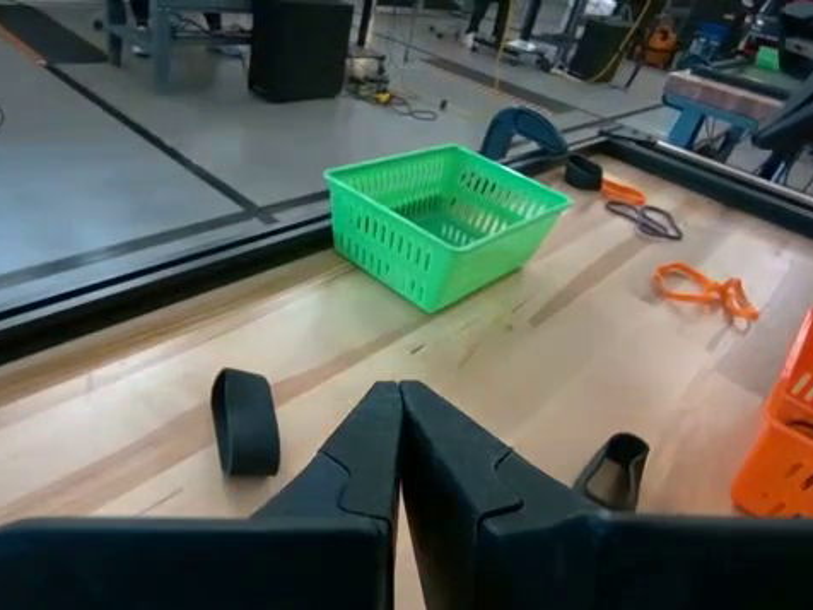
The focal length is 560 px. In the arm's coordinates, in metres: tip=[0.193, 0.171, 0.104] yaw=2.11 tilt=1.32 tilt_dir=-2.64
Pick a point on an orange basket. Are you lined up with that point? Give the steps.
Orange basket: at (801, 479)
Where the gripper would land if lowered vertically: below the image
Error right in the image ≈ 0.192 m
Error up in the image ≈ 0.072 m
Image right, in the arm's axes = (cos(yaw), sin(yaw)) = (cos(2.11), sin(2.11)) = (-0.513, 0.858)
Image up, in the arm's axes = (-sin(yaw), cos(yaw)) = (-0.858, -0.513)
Move = error right × image right + error up × image up = 0.192 × (-0.513, 0.858) + 0.072 × (-0.858, -0.513) = (-0.160, 0.128) m
Goal = tip + move = (0.193, 0.171) + (-0.160, 0.128) = (0.033, 0.299) m
Length of the move = √((-0.160)² + 0.128²) = 0.205 m
Lined up (within 0.02 m)? 0.205 ≥ 0.02, so no
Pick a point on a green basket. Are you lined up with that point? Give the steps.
Green basket: at (444, 219)
Where the gripper would land if lowered vertically: below the image
Error right in the image ≈ 0.080 m
Error up in the image ≈ 0.336 m
Image right, in the arm's axes = (cos(yaw), sin(yaw)) = (cos(2.11), sin(2.11)) = (-0.513, 0.858)
Image up, in the arm's axes = (-sin(yaw), cos(yaw)) = (-0.858, -0.513)
Move = error right × image right + error up × image up = 0.080 × (-0.513, 0.858) + 0.336 × (-0.858, -0.513) = (-0.329, -0.104) m
Goal = tip + move = (0.193, 0.171) + (-0.329, -0.104) = (-0.136, 0.067) m
Length of the move = √((-0.329)² + (-0.104)²) = 0.345 m
Lined up (within 0.02 m)? 0.345 ≥ 0.02, so no
